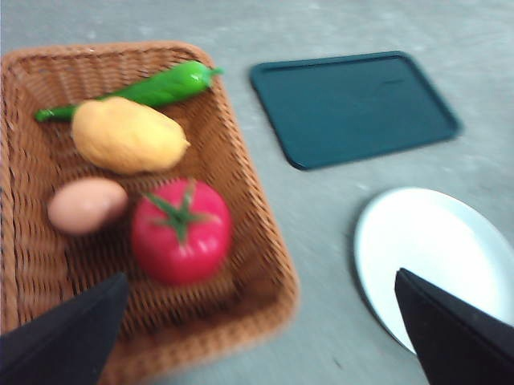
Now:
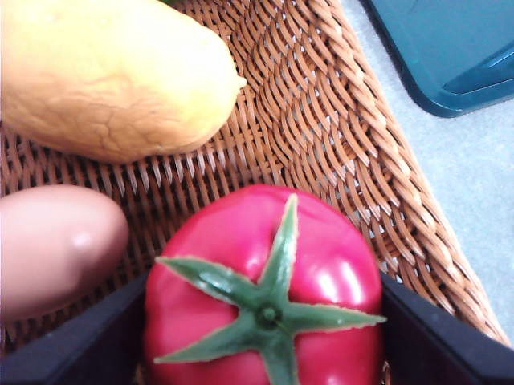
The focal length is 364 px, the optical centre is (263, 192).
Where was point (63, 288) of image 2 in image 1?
[98, 219]
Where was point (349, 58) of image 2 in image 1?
[233, 135]
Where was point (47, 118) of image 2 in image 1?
[101, 151]
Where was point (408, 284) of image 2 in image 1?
[251, 230]
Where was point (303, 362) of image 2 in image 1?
[189, 230]
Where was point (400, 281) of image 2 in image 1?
[249, 230]
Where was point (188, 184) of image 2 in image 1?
hidden
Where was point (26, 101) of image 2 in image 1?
[94, 143]
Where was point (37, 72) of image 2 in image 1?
[100, 132]
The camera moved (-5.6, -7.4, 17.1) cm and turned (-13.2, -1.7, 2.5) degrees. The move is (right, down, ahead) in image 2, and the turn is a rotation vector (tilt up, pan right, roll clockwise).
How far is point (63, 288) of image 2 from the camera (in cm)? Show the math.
In image 1: (98, 219)
Lens distortion: small
With the camera's turn undone = (98, 219) rotated by (13.2, 1.7, -2.5) degrees = (109, 142)
Disparity in y = 142 - 288 = -146 px
Pixels from centre = 142 - 192 = -50 px
Depth = (focal length * move down - pixels from centre * move ahead) / disparity = (364 * (-7.4) - (-50) * 17.1) / (-146) = (-2693.6 - (-855)) / (-146) = -1838.6 / (-146) = 12.6 cm
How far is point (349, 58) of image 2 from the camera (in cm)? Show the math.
In image 1: (233, 135)
Lens distortion: small
With the camera's turn undone = (233, 135) rotated by (13.2, 1.7, -2.5) degrees = (238, 46)
Disparity in x = 238 - 349 = -111 px
Pixels from centre = 238 - 263 = -25 px
Depth = (focal length * move right - pixels from centre * move ahead) / disparity = (364 * (-5.6) - (-25) * 17.1) / (-111) = (-2038.4 - (-427.5)) / (-111) = -1610.9 / (-111) = 14.5 cm
